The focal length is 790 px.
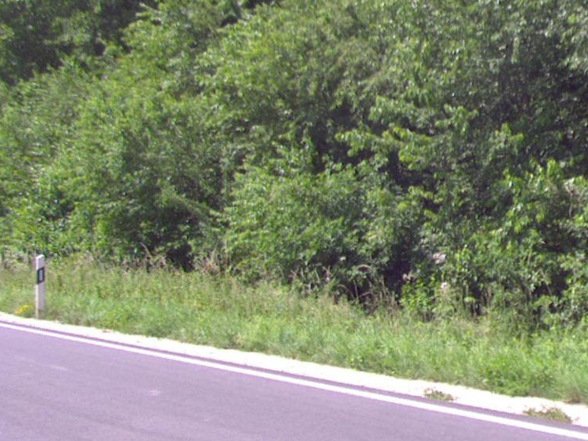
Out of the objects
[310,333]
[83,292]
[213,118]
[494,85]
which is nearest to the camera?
[310,333]

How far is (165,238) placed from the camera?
66.4 feet

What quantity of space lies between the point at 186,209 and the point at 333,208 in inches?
180

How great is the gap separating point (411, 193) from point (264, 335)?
6.15 meters

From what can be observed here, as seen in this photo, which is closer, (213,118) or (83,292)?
(83,292)

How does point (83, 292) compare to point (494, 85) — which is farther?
point (83, 292)

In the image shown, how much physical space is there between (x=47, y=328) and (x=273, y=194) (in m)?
4.88

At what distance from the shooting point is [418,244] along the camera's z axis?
1411cm

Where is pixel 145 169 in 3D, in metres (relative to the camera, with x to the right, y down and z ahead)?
(-3.54, -1.23, 20.42)

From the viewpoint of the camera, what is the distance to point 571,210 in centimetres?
1233

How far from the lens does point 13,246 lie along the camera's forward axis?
83.5 feet

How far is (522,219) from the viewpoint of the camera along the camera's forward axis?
1195 centimetres

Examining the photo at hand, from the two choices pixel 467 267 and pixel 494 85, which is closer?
pixel 467 267

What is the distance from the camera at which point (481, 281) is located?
41.9ft

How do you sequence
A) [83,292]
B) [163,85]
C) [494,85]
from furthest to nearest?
[163,85]
[83,292]
[494,85]

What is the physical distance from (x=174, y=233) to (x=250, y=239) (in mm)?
4366

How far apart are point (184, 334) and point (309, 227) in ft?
14.1

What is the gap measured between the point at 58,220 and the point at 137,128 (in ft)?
23.8

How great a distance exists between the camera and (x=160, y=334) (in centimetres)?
1173

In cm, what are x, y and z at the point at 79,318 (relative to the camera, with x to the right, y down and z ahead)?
(-344, 156, 1384)

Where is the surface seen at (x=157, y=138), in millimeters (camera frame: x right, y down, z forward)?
(-3130, -1895, 19566)

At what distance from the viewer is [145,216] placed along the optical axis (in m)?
20.2

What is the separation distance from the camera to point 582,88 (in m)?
15.6
